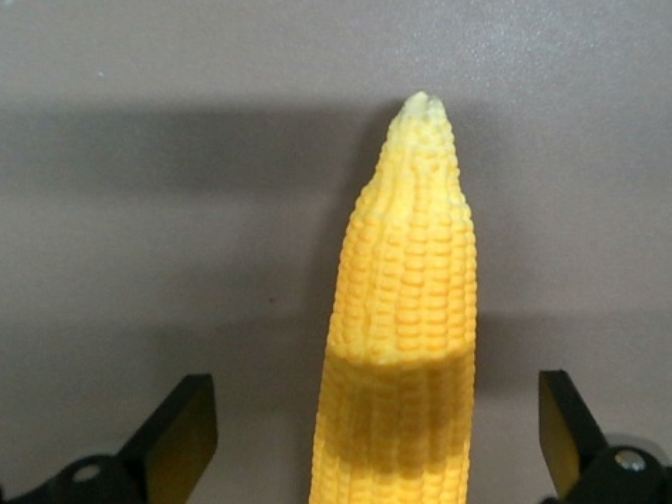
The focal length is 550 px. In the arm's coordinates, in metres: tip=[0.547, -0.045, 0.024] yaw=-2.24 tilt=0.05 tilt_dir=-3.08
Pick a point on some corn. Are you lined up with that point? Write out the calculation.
Corn: at (397, 390)
Going straight down, the gripper lands at: (378, 379)
Error right in the picture ≈ 0.006 m
Error up in the picture ≈ 0.006 m
Picture right, in the arm's axes = (cos(yaw), sin(yaw)) = (cos(-2.24), sin(-2.24)) = (-0.620, -0.784)
Picture up, in the arm's axes = (-sin(yaw), cos(yaw)) = (0.784, -0.620)
Move = error right * picture right + error up * picture up = 0.006 * (-0.620, -0.784) + 0.006 * (0.784, -0.620) = (0.001, -0.008) m
New position = tip + move = (0.547, -0.045) + (0.001, -0.008) = (0.548, -0.053) m
Distance to move = sqrt(0.001^2 + (-0.008)^2) = 0.008 m
Lined up (within 0.02 m)? 0.008 < 0.02, so yes
